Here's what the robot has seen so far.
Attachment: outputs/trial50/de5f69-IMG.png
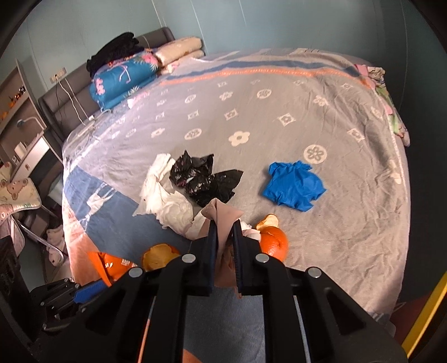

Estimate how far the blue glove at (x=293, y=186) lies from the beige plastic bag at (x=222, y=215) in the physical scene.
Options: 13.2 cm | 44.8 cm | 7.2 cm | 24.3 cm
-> 13.2 cm
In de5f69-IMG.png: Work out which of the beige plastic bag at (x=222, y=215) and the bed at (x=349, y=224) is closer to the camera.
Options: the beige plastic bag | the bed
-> the beige plastic bag
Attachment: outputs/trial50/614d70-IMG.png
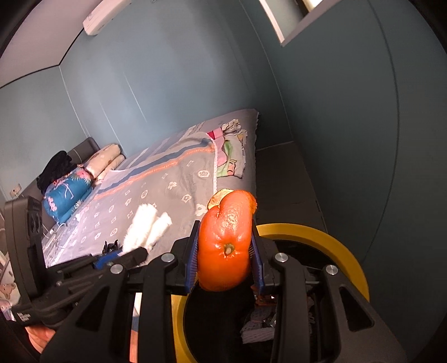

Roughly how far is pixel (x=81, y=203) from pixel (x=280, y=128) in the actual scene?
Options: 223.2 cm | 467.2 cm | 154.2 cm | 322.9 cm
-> 223.2 cm
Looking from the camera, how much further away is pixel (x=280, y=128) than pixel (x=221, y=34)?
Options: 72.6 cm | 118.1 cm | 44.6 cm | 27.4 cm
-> 44.6 cm
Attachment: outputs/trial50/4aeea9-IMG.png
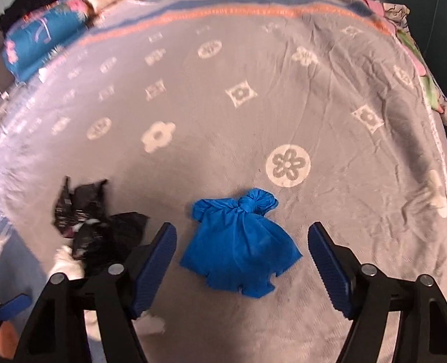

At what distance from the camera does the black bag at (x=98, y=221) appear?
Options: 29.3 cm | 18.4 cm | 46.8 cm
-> 18.4 cm
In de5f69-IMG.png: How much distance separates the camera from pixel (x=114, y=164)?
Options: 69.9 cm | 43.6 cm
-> 43.6 cm
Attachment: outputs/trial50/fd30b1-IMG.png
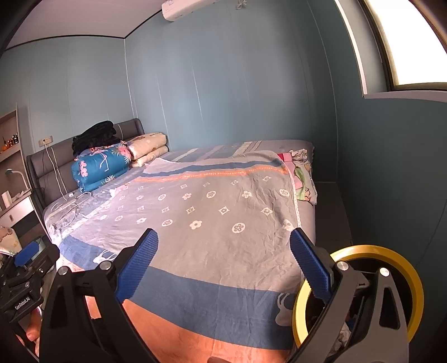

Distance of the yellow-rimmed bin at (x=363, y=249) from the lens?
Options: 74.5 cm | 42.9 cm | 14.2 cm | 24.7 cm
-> 24.7 cm
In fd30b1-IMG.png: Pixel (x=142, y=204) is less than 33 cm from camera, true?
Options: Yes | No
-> No
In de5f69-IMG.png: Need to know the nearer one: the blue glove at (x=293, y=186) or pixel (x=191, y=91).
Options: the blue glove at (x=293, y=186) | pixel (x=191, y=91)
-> the blue glove at (x=293, y=186)
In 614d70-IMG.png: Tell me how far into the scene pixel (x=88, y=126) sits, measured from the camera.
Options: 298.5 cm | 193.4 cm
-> 193.4 cm
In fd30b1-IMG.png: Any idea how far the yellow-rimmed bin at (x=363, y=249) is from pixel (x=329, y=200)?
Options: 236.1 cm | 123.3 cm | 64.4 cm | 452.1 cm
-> 123.3 cm
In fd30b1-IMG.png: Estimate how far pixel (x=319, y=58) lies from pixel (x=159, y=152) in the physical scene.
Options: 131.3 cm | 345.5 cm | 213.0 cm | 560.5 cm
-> 213.0 cm
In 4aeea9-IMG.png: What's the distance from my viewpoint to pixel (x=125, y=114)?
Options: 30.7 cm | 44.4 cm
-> 30.7 cm
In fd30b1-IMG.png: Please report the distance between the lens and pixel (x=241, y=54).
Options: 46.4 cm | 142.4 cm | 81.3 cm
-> 142.4 cm
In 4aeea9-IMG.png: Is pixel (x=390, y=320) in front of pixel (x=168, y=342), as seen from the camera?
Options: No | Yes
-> Yes
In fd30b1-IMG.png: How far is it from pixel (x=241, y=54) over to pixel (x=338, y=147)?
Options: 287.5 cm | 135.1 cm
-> 135.1 cm
